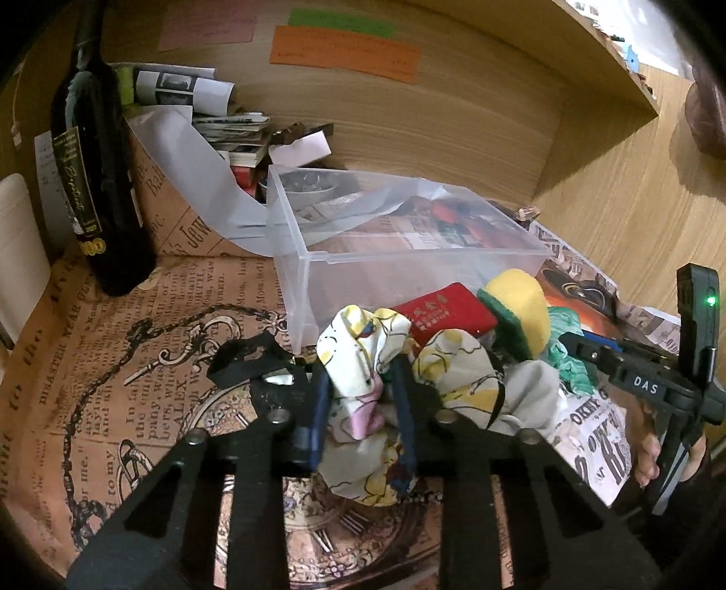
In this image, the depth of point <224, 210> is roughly 26.2 centimetres.
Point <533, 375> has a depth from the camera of 12.6 centimetres.
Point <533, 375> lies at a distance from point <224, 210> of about 30.6 centimetres.
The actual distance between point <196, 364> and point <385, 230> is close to 26.8 centimetres.
